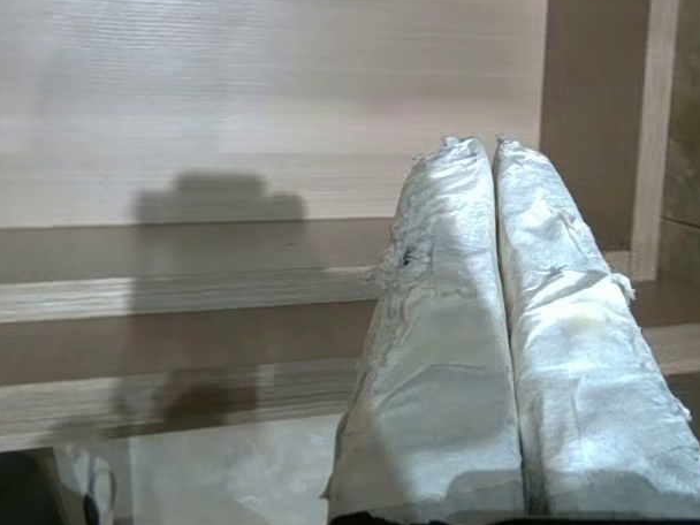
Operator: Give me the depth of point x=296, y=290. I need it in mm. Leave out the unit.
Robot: 374
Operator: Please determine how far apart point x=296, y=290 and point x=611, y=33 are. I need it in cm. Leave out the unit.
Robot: 23.6
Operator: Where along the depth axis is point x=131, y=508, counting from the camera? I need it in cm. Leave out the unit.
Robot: 76.7
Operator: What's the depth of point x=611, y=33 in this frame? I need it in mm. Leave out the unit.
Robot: 417
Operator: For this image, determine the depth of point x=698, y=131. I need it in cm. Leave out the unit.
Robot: 52.0
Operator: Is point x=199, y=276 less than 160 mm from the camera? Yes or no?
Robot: No
